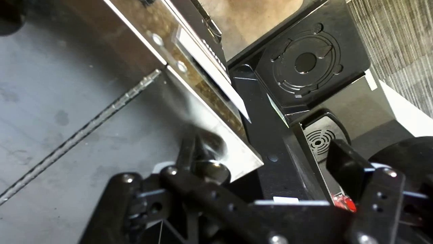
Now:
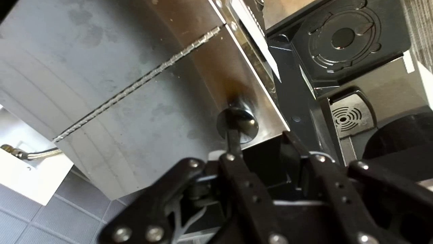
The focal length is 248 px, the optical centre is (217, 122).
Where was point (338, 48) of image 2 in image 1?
[302, 72]
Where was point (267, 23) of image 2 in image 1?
[228, 54]
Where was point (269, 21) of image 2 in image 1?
[230, 52]
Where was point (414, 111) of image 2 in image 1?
[384, 126]
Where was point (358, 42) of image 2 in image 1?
[321, 65]
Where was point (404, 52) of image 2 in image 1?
[365, 71]
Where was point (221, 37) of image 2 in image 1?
[164, 81]
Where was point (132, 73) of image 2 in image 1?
[51, 139]
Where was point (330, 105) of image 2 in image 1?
[303, 130]
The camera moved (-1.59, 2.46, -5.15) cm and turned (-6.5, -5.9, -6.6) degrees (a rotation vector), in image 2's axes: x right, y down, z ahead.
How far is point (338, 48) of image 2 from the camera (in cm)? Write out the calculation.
Match in image 1: (302, 72)
Lens distortion: small
Corrected for the turn = (302, 72) rotated by (6.5, 5.9, 6.6) degrees = (342, 52)
Shift in x = 342 − 338 = 4 px, too small to triangulate
Depth ≈ 62.0 cm
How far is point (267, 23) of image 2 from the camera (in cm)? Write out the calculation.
Match in image 1: (228, 54)
Lens distortion: small
Corrected for the turn = (228, 54) rotated by (6.5, 5.9, 6.6) degrees = (265, 25)
Shift in x = 265 − 267 = -2 px, too small to triangulate
Depth ≈ 60.1 cm
